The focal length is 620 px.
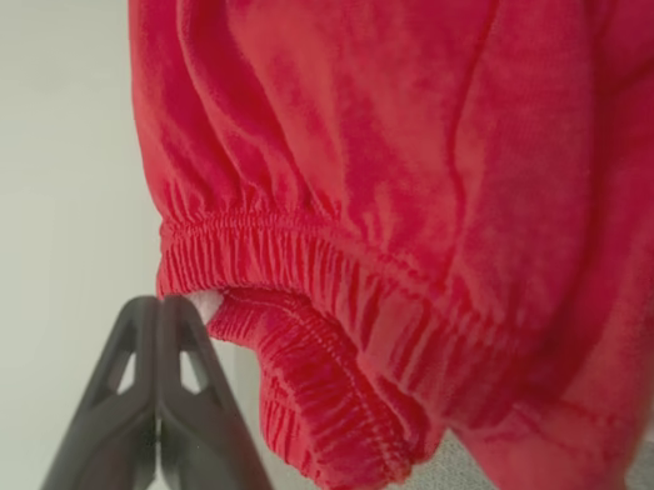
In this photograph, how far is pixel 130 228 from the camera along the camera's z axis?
52.3 centimetres

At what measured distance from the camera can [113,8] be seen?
1.511 ft

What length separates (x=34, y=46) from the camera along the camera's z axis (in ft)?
1.462

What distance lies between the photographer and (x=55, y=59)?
1.494 feet

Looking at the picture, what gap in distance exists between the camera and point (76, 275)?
0.518 meters

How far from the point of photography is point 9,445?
54.0 cm

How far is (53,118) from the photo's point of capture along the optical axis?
468 millimetres

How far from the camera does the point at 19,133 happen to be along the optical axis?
46.0cm

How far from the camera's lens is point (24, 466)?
0.552 meters
